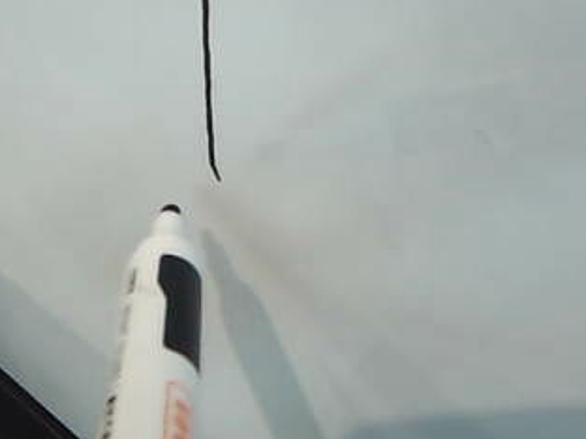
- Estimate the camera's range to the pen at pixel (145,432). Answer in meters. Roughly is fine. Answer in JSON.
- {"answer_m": 0.11}
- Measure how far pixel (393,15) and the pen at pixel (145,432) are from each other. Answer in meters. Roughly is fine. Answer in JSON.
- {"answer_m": 0.08}
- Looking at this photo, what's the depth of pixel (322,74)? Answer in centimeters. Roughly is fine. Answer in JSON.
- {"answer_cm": 16}
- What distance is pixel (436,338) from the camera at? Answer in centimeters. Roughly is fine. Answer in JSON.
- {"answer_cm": 17}
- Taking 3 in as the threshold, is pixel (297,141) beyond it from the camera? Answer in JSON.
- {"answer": true}
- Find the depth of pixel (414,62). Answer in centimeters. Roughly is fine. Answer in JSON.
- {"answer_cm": 14}
